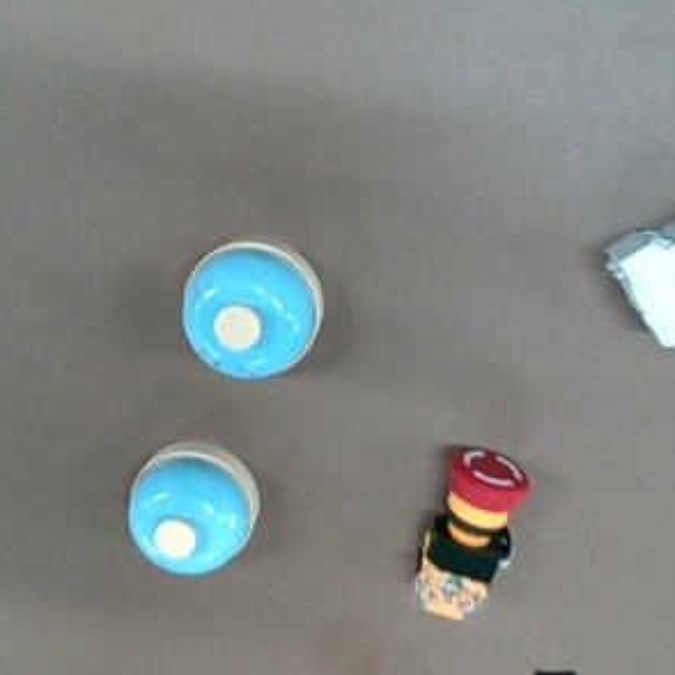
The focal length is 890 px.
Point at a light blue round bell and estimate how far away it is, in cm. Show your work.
Pixel: (255, 299)
Edge pixels: (184, 309), (320, 309)
Span in pixels = 320 - 184 = 136 px
Real span ≈ 5.9 cm
Depth = focal length · real span / span in pixels = 890 · 5.9 / 136 = 38.6 cm
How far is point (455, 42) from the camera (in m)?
0.373
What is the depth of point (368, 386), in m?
0.423
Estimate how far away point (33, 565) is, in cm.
47.6
